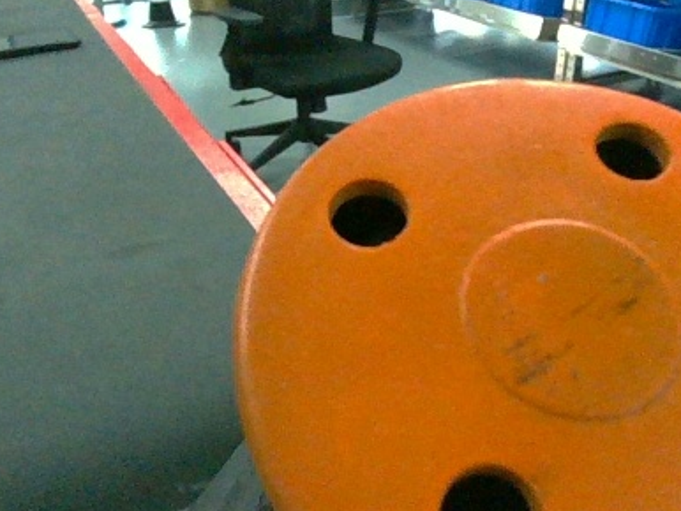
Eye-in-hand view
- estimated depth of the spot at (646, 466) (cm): 7
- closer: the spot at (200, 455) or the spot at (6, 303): spot at (200, 455)
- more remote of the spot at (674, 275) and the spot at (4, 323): spot at (4, 323)
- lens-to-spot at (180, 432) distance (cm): 43
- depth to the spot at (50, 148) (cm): 76
